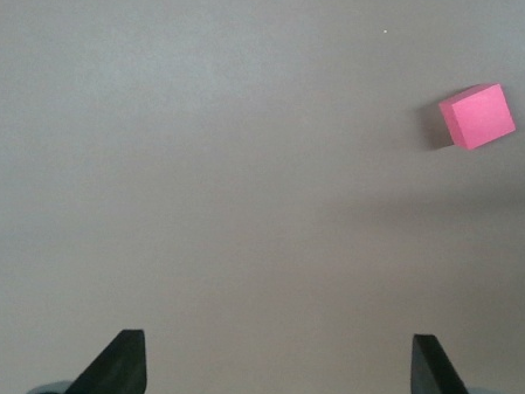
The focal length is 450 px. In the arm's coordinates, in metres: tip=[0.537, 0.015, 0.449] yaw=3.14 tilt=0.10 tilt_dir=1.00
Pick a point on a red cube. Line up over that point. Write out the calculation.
Red cube: at (477, 115)
Where the gripper would land: (317, 177)
Error right in the picture ≈ 0.190 m
Error up in the picture ≈ 0.080 m
Picture right, in the arm's axes = (cos(yaw), sin(yaw)) = (cos(3.14), sin(3.14)) = (-1.000, 0.002)
Picture up, in the arm's axes = (-sin(yaw), cos(yaw)) = (-0.002, -1.000)
Move = error right × picture right + error up × picture up = 0.190 × (-1.000, 0.002) + 0.080 × (-0.002, -1.000) = (-0.190, -0.080) m
Goal = tip + move = (0.537, 0.015) + (-0.190, -0.080) = (0.347, -0.065) m
Length of the move = √((-0.190)² + (-0.080)²) = 0.206 m
Lined up before moving (within 0.02 m)? 0.206 ≥ 0.02, so no
